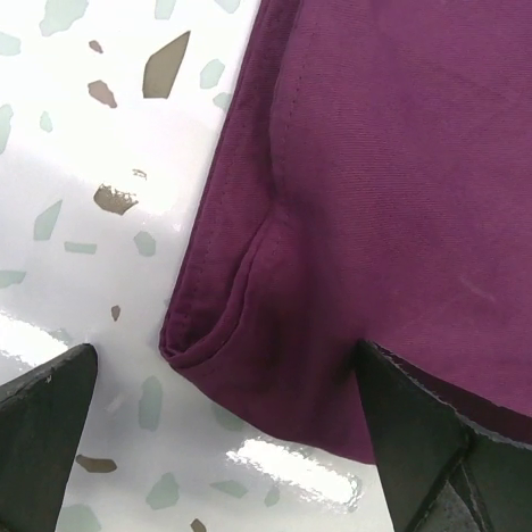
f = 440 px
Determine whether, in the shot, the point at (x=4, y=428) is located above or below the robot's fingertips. The point at (x=4, y=428) appears below the robot's fingertips in the shot.
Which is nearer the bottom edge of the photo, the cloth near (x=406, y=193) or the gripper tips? The gripper tips are nearer the bottom of the photo than the cloth near (x=406, y=193).
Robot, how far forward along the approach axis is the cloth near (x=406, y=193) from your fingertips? 4cm along the approach axis.
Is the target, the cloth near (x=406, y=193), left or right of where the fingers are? Confirmed: right.
